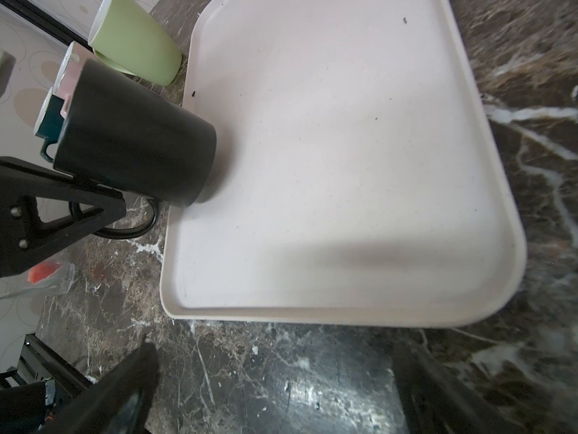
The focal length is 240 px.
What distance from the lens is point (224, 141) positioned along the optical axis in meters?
0.253

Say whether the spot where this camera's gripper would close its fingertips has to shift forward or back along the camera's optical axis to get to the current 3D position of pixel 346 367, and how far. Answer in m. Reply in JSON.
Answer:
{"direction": "forward", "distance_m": 0.044}

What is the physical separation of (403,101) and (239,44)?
0.715ft

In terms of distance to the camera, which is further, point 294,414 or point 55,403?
point 55,403

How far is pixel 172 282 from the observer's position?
0.243 meters

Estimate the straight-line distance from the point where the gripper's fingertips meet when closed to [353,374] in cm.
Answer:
6.6

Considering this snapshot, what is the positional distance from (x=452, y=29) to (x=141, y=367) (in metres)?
0.205

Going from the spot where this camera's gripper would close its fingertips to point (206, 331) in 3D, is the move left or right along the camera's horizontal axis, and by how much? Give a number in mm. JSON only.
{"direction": "left", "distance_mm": 66}

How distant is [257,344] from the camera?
0.576ft

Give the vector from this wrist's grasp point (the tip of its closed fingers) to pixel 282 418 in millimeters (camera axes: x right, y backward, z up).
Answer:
(1, -58, -68)

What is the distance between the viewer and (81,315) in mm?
380

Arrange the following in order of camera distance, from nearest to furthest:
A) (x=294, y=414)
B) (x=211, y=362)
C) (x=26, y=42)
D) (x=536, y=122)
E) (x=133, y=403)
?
(x=133, y=403) → (x=536, y=122) → (x=294, y=414) → (x=211, y=362) → (x=26, y=42)

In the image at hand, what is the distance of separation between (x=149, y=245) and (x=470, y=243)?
1.049 feet

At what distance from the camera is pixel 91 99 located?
0.152 m

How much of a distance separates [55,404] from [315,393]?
0.432m

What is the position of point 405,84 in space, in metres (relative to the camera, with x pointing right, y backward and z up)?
(0.072, -0.154, 0.078)

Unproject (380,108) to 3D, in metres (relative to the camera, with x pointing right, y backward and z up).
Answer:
(0.059, -0.159, 0.066)

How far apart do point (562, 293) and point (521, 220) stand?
0.097 feet

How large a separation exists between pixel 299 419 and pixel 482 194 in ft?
0.501

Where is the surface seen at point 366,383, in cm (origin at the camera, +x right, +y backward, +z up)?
(4.1, -13.1, -8.2)

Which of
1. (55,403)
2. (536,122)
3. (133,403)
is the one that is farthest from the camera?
(55,403)

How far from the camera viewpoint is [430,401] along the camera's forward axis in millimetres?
76

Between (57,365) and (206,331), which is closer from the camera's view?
(206,331)

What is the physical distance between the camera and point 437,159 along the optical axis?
0.133 m

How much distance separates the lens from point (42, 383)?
0.344 meters

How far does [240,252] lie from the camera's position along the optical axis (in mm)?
202

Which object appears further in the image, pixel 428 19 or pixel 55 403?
pixel 55 403
